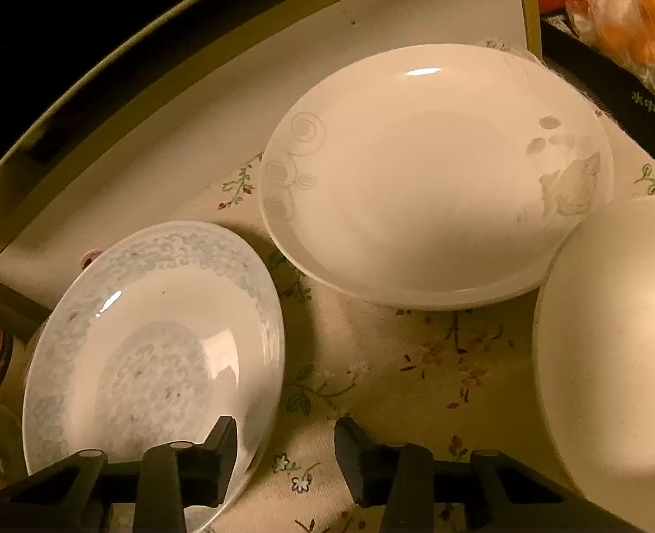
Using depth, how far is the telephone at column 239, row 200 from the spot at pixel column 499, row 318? I don't see the telephone anywhere in the frame.
I'd like the distance from the camera to the spot at pixel column 342, row 322. 18.2 centimetres
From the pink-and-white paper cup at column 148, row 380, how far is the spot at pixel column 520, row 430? This image doesn't seem to have a pink-and-white paper cup in it.
From the spot at pixel column 358, row 149, how far is the spot at pixel column 514, row 161? 8.7 centimetres
Find a plain white bowl and give the pixel. column 640, row 364
